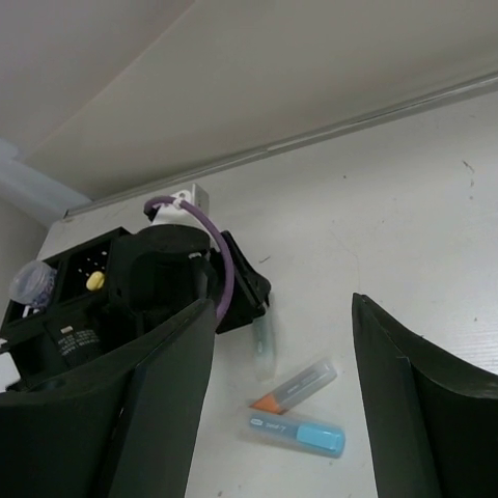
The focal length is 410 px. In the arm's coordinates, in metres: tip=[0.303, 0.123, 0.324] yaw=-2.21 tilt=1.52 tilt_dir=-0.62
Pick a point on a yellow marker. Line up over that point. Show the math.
Yellow marker: at (95, 280)
Spot straight below the gripper: (434, 453)
Offset right in the picture: about -0.327 m
Offset up in the picture: about 0.190 m
Picture right, in the arm's axes = (cos(yaw), sin(yaw)) = (cos(-2.21), sin(-2.21)) = (-0.597, -0.803)
Picture up, in the arm's axes = (-sin(yaw), cos(yaw)) = (0.803, -0.597)
Move = offset right * picture right + offset up * picture up = -0.327 * (-0.597, -0.803) + 0.190 * (0.803, -0.597) = (0.348, 0.149) m
Target = tip + move = (0.303, 0.123) + (0.348, 0.149) = (0.651, 0.272) m
Length of the move = sqrt(0.348^2 + 0.149^2) = 0.379 m
Lined up already (within 0.02 m)? 0.379 >= 0.02, so no
